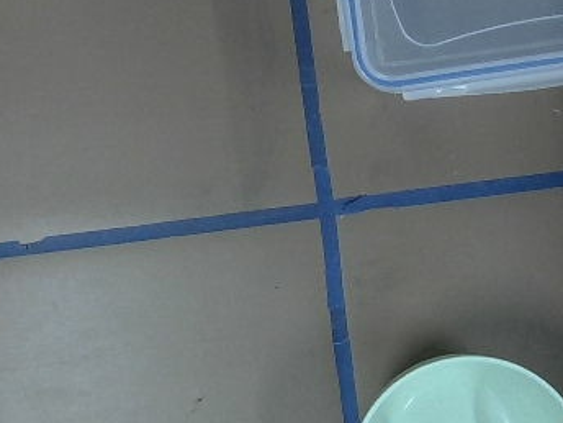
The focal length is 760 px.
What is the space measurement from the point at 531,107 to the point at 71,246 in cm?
29.8

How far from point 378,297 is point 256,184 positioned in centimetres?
10.5

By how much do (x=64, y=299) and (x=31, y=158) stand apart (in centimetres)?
8.9

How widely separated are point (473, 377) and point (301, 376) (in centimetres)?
10.7

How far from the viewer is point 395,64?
0.39 m

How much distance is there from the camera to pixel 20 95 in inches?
18.66

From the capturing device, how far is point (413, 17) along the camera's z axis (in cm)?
39.1

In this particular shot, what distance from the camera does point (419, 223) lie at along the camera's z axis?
1.547ft

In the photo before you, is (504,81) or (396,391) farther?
(396,391)

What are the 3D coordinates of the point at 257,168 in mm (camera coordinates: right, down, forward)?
(-15, -27, 472)

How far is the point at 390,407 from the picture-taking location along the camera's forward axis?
0.47m

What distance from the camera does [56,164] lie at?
1.562ft

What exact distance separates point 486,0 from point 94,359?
0.32m

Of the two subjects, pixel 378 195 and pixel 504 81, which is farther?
pixel 378 195

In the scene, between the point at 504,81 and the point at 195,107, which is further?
the point at 195,107

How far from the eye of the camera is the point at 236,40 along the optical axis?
1.533 ft

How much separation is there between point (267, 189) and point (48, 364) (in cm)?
17.7

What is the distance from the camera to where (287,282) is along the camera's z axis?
477 millimetres

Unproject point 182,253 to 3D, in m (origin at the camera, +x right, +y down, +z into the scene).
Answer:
(-0.062, 0.026, 0.478)

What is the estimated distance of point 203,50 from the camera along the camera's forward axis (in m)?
0.47

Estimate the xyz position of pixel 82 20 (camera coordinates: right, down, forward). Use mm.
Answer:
(-121, -116, 470)
